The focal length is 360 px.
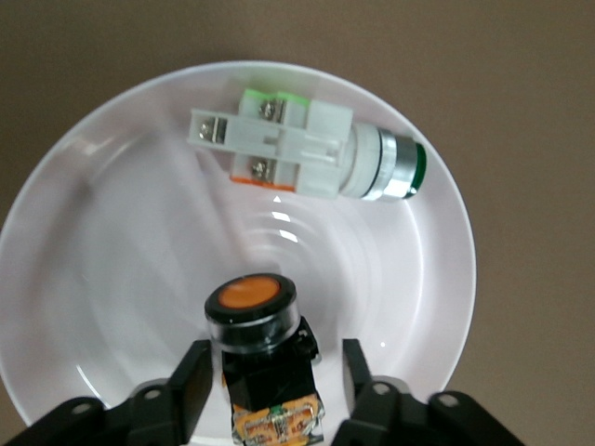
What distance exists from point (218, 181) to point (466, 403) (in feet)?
0.36

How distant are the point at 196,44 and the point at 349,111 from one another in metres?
0.07

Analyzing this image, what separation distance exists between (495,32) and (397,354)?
5.99 inches

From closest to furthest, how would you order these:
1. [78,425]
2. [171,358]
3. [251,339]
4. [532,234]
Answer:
[78,425], [251,339], [171,358], [532,234]

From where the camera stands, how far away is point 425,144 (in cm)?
13.7

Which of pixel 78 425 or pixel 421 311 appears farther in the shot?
pixel 421 311

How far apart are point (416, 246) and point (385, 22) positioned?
9.5 cm

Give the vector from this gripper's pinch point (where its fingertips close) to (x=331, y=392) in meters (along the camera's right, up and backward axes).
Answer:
(0.025, -0.018, -0.002)

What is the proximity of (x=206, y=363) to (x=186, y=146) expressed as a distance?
0.287 feet

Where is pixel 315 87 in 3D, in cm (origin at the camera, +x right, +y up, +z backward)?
(0.6, 4.8, -12.6)

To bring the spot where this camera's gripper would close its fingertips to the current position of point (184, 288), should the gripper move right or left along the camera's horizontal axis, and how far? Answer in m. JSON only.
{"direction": "left", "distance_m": 0.035}

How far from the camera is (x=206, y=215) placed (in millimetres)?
140

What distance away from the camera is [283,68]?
4.81 inches

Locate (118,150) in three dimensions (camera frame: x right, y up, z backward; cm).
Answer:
(-6.3, 2.6, -12.4)

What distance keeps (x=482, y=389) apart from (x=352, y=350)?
10.3cm

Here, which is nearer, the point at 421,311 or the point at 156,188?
the point at 156,188

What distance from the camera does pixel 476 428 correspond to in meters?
0.09

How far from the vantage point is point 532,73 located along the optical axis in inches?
6.50

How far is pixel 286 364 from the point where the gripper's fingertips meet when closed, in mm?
35

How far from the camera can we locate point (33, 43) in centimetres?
12.1

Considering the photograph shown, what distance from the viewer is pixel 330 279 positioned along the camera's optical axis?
0.513 feet

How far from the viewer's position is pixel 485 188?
0.17 metres

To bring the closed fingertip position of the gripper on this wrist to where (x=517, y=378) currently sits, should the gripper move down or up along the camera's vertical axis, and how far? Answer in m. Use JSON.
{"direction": "down", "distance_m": 0.027}

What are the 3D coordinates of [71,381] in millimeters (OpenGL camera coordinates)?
(-89, -61, -139)

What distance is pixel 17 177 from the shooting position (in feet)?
0.42

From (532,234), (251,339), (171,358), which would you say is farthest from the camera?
(532,234)
